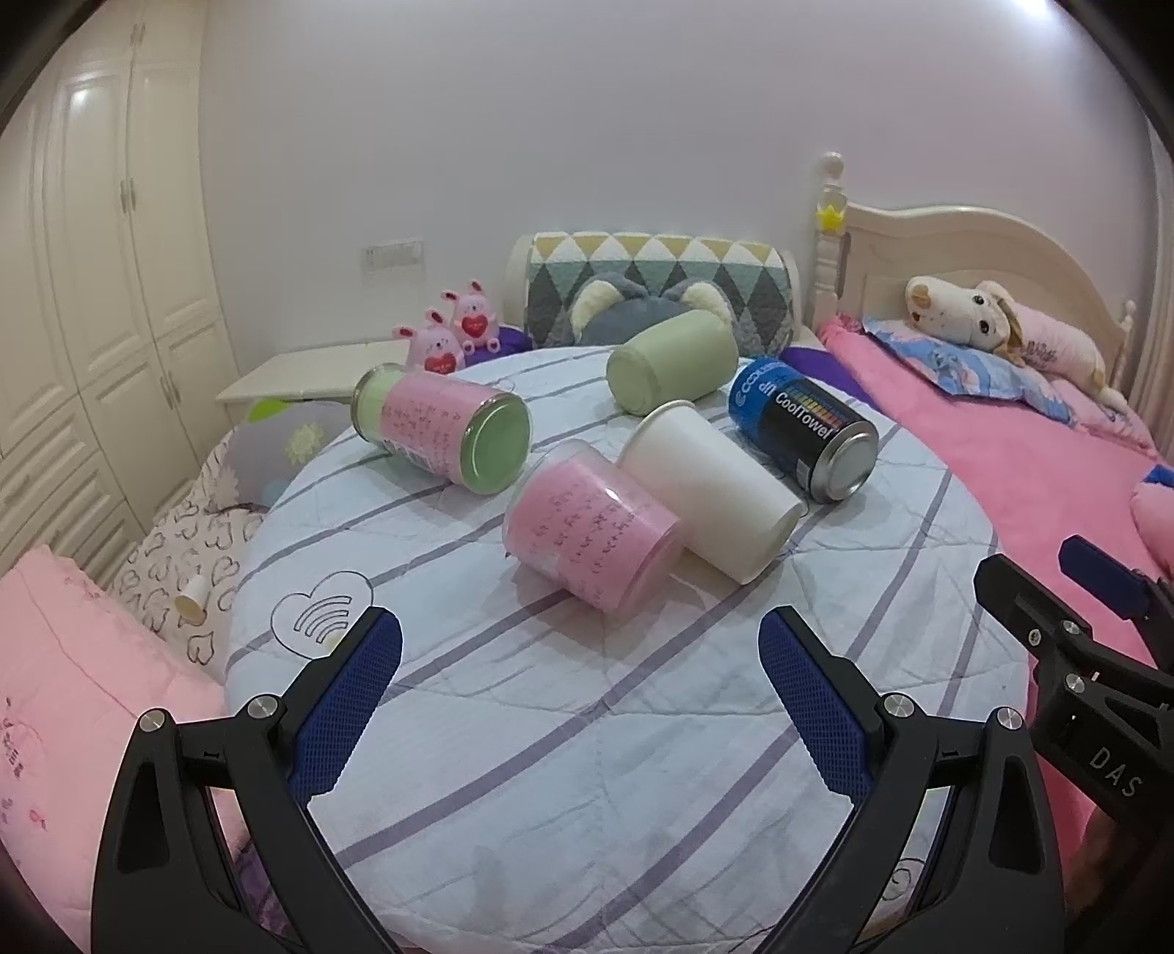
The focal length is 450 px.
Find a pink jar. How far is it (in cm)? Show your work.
Pixel: (591, 543)
Opposite edges: (558, 585), (625, 473)
Apparent span = sqrt((625 - 558)**2 + (585 - 473)**2) = 131 px
True span ~ 6.0 cm
Depth = focal length * true span / apparent span = 450 * 6.0 / 131 = 20.6 cm
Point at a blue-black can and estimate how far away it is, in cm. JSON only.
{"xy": [803, 429], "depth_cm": 26.5}
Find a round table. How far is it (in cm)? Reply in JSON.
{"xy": [587, 734], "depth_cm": 15.9}
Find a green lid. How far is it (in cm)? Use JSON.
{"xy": [499, 444], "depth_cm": 27.9}
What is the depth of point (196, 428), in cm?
134.2
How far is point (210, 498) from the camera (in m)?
0.998
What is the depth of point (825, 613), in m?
0.199
